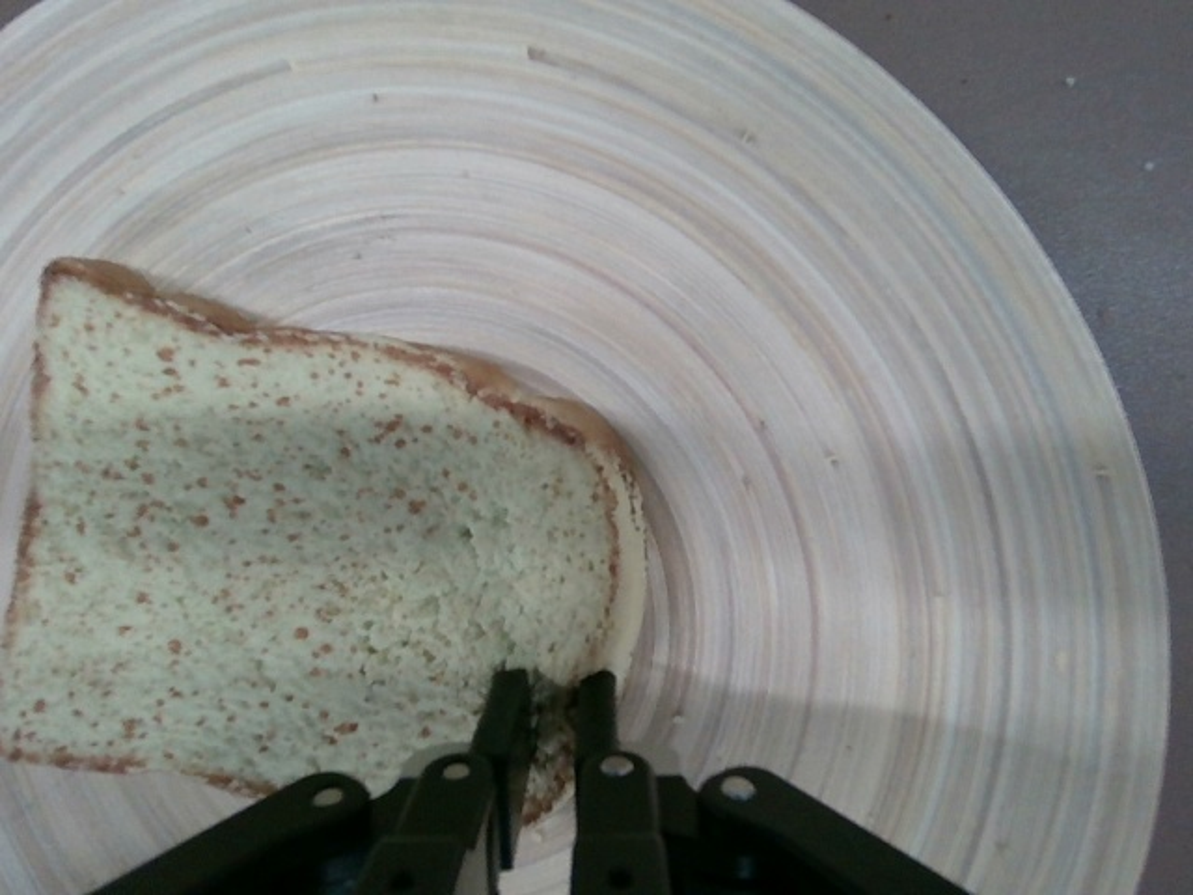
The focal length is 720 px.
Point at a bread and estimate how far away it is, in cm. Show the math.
Position in the image: (295, 536)
Endpoints: (29, 506), (643, 594)
Span in the image = √((643 - 29)² + (594 - 506)²) = 620 px
Real span ≈ 13.2 cm
Depth = focal length · real span / span in the image = 720 · 13.2 / 620 = 15.3 cm
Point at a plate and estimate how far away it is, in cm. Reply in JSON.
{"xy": [685, 213], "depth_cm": 14.6}
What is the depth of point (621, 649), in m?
0.15
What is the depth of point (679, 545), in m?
0.16
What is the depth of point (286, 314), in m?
0.17
